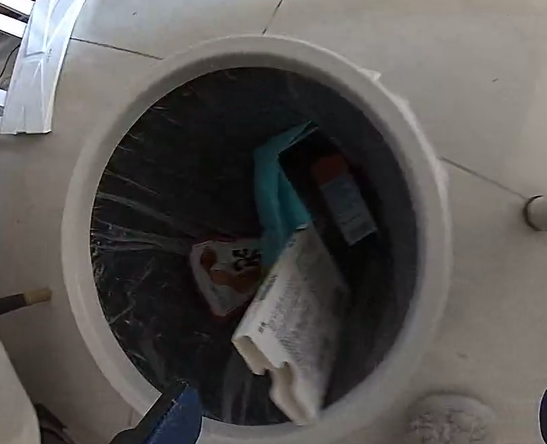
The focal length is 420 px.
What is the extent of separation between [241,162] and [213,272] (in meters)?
0.10

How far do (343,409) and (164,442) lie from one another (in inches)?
5.96

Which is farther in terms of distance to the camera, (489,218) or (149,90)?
(489,218)

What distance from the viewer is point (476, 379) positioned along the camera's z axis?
16.43 inches

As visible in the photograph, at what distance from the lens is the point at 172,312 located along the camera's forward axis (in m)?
0.33

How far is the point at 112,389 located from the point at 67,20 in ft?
1.91

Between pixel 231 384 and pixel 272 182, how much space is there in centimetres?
14.9

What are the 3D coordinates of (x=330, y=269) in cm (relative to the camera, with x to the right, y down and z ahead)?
(4.2, 3.5, 31.0)

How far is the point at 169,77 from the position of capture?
9.59 inches

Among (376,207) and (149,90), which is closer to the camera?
(149,90)

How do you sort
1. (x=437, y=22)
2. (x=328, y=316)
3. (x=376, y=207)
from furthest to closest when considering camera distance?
(x=437, y=22) > (x=376, y=207) > (x=328, y=316)

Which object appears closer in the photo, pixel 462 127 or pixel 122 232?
pixel 122 232

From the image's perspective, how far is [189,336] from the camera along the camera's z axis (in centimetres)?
32.0

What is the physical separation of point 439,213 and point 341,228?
19.1cm

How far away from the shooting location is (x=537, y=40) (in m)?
0.40

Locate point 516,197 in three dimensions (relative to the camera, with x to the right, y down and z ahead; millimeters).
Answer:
(264, -32, 406)

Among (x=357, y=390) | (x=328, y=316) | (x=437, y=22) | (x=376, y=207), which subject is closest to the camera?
(x=357, y=390)

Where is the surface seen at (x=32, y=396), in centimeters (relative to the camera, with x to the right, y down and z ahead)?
(-46.2, 29.0, 62.8)

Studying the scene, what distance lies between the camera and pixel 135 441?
0.255 feet

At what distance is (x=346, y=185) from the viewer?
0.37 m

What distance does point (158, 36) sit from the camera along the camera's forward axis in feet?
1.78

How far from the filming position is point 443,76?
43.0cm

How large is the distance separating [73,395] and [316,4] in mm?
673
